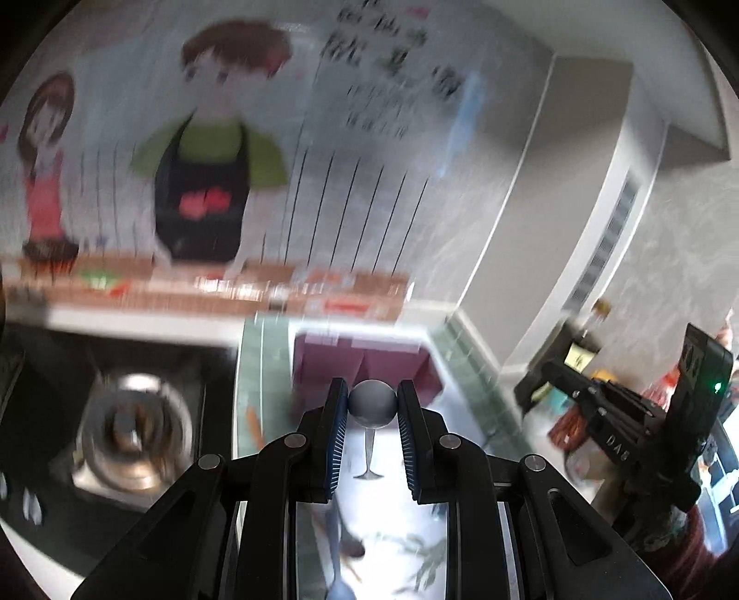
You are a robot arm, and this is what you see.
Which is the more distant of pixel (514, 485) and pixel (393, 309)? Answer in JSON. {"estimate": "pixel (393, 309)"}
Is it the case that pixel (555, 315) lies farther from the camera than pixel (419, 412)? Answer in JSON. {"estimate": true}
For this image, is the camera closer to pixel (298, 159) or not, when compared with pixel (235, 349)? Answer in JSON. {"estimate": true}
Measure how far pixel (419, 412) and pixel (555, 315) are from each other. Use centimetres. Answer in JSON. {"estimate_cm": 47.4}
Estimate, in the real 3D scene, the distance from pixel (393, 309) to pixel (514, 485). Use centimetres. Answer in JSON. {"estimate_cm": 52.2}
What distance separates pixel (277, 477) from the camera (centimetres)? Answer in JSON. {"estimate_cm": 6.3}
